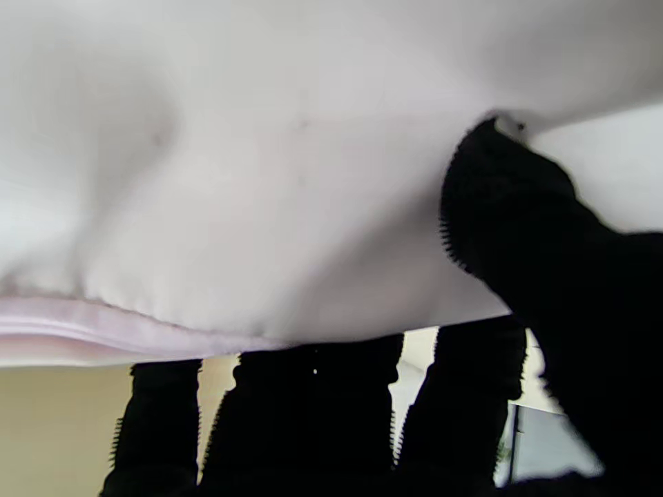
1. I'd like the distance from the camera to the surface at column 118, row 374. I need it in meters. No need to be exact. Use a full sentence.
The camera sees the surface at column 118, row 374 at a depth of 0.31 meters.
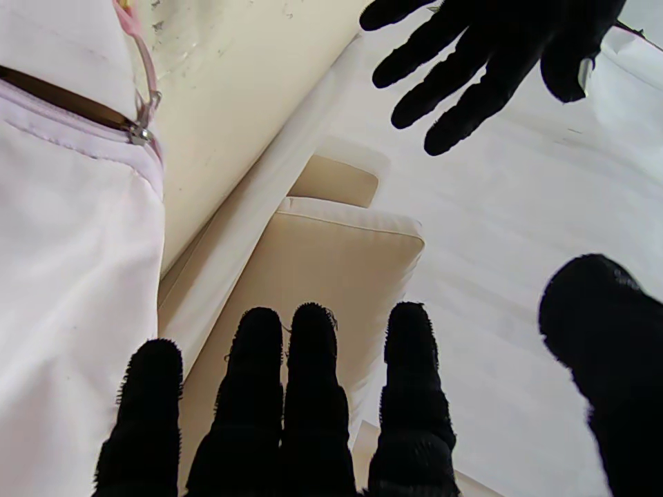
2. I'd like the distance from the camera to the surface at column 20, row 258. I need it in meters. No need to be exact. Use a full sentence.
The camera sees the surface at column 20, row 258 at a depth of 0.20 meters.
